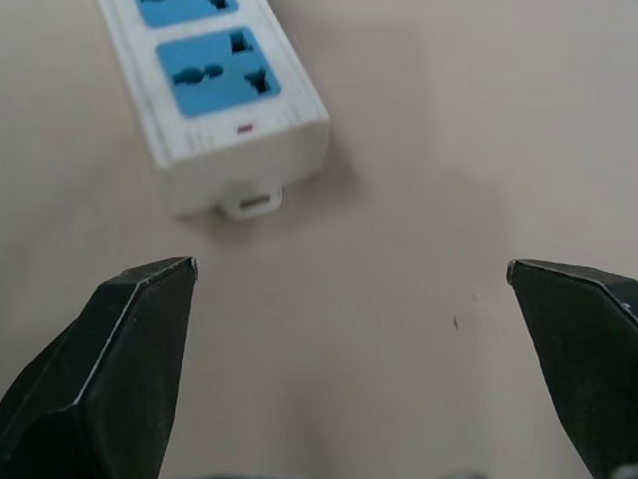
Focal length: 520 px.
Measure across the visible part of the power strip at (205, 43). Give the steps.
True size ≈ 5.6 cm
Opposite edges: (124, 73), (275, 19)
Size in pixels = √((275 - 124)² + (73 - 19)²) = 160 px
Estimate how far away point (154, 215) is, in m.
0.180
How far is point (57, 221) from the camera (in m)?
0.175
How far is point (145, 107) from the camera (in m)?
0.163
